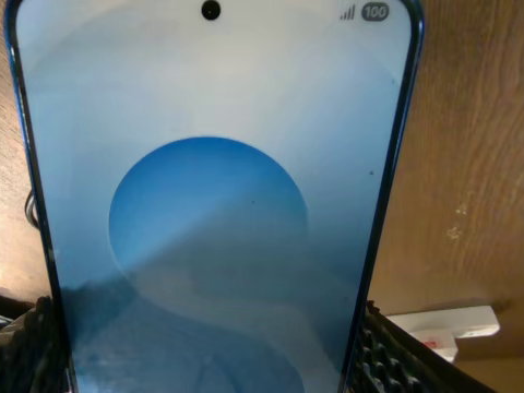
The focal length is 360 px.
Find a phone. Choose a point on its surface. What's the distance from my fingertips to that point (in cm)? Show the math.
Where the fingertips would meet: at (212, 322), depth ~ 9.5 cm
Phone: at (213, 109), depth ~ 6.8 cm
Forward = object depth - fingertip depth = 6.8 - 9.5 = -2.7 cm
Right of the fingertips ~ 0.1 cm
Down from the fingertips ~ -5.0 cm
Total distance = sqrt(forward**2 + right**2 + down**2) = sqrt((-2.7)**2 + 0.1**2 + (-5.0)**2) = 5.7 cm
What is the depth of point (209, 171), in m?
0.072
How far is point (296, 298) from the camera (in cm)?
8.3
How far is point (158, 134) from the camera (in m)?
0.070
